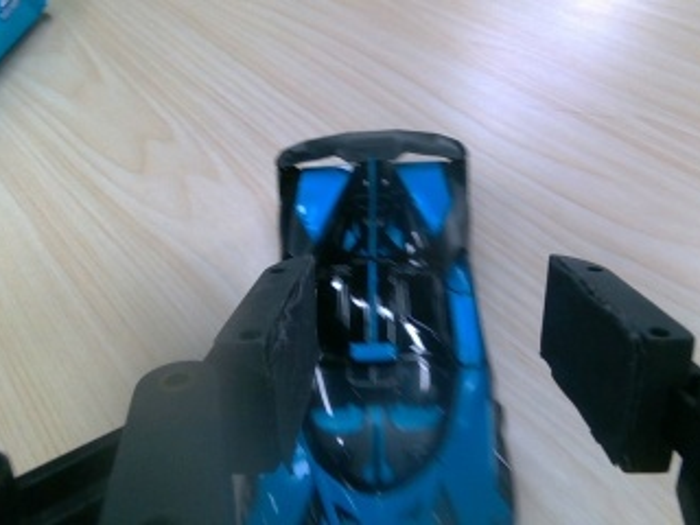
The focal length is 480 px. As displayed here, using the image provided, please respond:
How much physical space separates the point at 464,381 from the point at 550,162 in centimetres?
12.2

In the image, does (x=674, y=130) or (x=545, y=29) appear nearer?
(x=674, y=130)

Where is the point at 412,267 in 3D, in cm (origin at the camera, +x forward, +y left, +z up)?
(14.3, -1.9, -0.2)

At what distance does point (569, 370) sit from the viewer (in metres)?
0.08

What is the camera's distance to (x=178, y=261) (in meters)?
0.19

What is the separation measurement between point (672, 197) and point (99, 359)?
0.743ft

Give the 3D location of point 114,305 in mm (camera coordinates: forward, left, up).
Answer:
(182, 86, -16)

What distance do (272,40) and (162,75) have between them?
0.211 ft

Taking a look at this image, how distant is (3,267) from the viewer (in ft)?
0.65

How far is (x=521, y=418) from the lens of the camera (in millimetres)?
141

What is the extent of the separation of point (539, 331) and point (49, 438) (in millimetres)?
161

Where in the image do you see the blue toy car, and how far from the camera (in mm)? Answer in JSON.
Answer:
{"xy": [386, 362], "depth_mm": 129}

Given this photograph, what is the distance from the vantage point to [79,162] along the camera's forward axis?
232mm

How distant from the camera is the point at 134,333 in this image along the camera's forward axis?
0.17 meters

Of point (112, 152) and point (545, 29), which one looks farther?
point (545, 29)

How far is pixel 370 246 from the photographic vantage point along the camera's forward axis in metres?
0.15

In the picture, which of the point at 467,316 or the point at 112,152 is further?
the point at 112,152

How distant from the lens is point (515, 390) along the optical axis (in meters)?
0.15
